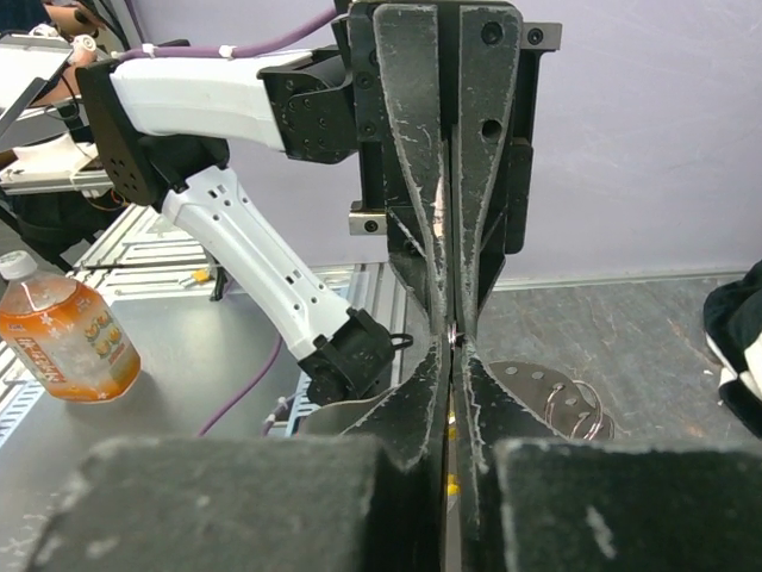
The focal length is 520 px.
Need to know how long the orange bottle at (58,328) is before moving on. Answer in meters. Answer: ~0.200 meters
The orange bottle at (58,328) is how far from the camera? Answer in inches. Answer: ~21.9 inches
